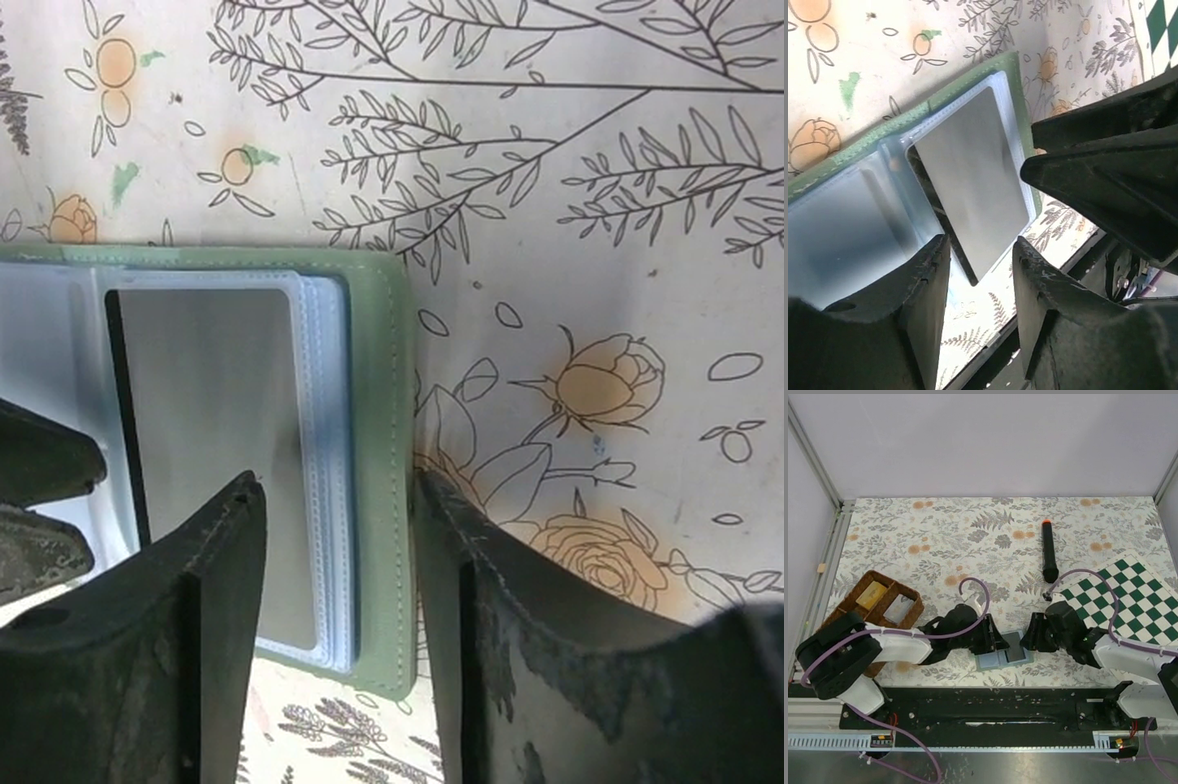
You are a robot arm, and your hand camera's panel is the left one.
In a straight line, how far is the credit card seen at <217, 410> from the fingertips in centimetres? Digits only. 3.7
